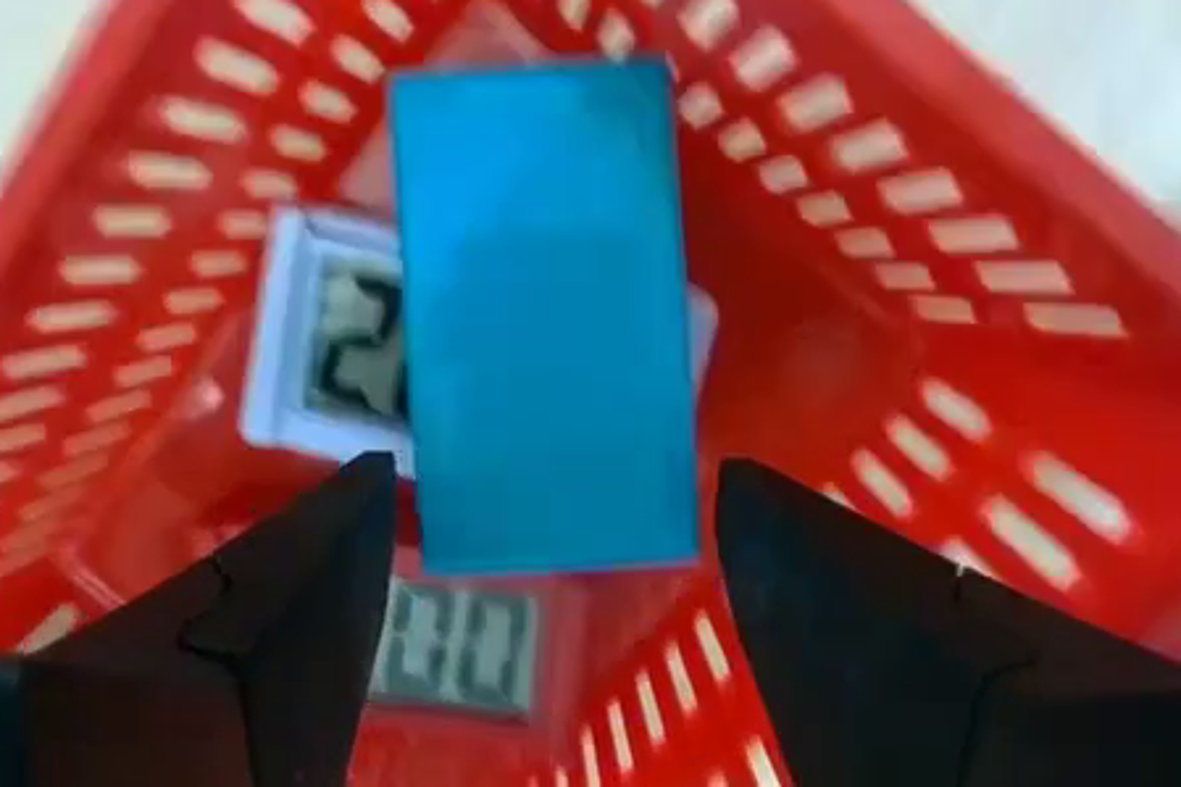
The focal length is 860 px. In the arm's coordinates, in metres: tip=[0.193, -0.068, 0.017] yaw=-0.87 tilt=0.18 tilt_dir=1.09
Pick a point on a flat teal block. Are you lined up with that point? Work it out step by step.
Flat teal block: pixel (543, 311)
Spot straight below the gripper: (551, 492)
Offset right in the picture ≈ -0.001 m
Offset up in the picture ≈ 0.023 m
Picture right, in the arm's axes = (cos(yaw), sin(yaw)) = (cos(-0.87), sin(-0.87)) = (0.645, -0.764)
Picture up, in the arm's axes = (-sin(yaw), cos(yaw)) = (0.764, 0.645)
Move = offset right × picture right + offset up × picture up = -0.001 × (0.645, -0.764) + 0.023 × (0.764, 0.645) = (0.017, 0.016) m
Goal = tip + move = (0.193, -0.068) + (0.017, 0.016) = (0.210, -0.052) m
Distance to move = √(0.017² + 0.016²) = 0.023 m
Lined up (within 0.02 m)? 0.023 ≥ 0.02, so no
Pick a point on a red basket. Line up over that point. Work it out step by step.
Red basket: pixel (887, 203)
Spot straight below the gripper: (551, 492)
Offset right in the picture ≈ 0.037 m
Offset up in the picture ≈ 0.037 m
Picture right, in the arm's axes = (cos(yaw), sin(yaw)) = (cos(-0.87), sin(-0.87)) = (0.645, -0.764)
Picture up, in the arm's axes = (-sin(yaw), cos(yaw)) = (0.764, 0.645)
Move = offset right × picture right + offset up × picture up = 0.037 × (0.645, -0.764) + 0.037 × (0.764, 0.645) = (0.052, -0.004) m
Goal = tip + move = (0.193, -0.068) + (0.052, -0.004) = (0.245, -0.072) m
Distance to move = √(0.052² + (-0.004)²) = 0.052 m
Lined up before the move (within 0.02 m)? 0.052 ≥ 0.02, so no
